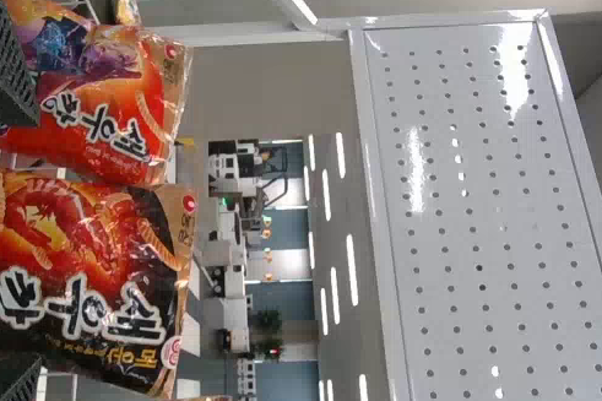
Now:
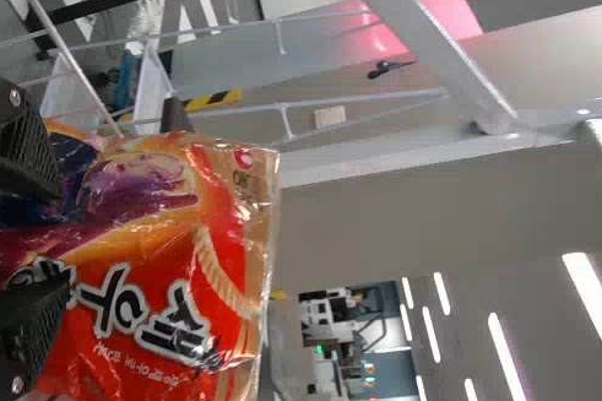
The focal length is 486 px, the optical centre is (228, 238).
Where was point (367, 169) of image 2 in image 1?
[232, 42]
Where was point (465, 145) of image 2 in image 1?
[287, 34]
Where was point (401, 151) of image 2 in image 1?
[251, 34]
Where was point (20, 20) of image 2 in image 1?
out of view
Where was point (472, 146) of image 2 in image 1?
[291, 36]
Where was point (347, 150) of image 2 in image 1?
[222, 28]
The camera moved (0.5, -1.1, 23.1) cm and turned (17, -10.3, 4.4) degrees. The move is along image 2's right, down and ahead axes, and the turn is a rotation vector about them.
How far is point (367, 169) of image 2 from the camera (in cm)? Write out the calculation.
Match in image 1: (232, 42)
Lens distortion: small
With the camera's turn undone = (232, 42) rotated by (-17, 10.3, -4.4) degrees = (309, 191)
Parallax in x = 309 - 367 = -58 px
Pixels from centre = 309 - 228 = 81 px
Depth = (focal length · move right - pixels from centre · move ahead) / parallax = (486 · 0.5 - 81 · 23.1) / (-58) = (243 - 1871.1) / (-58) = -1628.1 / (-58) = 28.1 cm
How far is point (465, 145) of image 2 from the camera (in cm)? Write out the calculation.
Match in image 1: (287, 34)
Lens distortion: small
With the camera's turn undone = (287, 34) rotated by (-17, 10.3, -4.4) degrees = (361, 178)
Parallax in x = 361 - 465 = -104 px
Pixels from centre = 361 - 228 = 133 px
Depth = (focal length · move right - pixels from centre · move ahead) / parallax = (486 · 0.5 - 133 · 23.1) / (-104) = (243 - 3072.3) / (-104) = -2829.3 / (-104) = 27.2 cm
